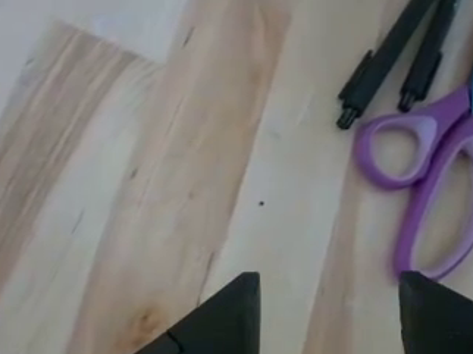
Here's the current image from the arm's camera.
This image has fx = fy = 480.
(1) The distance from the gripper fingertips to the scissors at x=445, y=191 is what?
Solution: 14.3 cm.
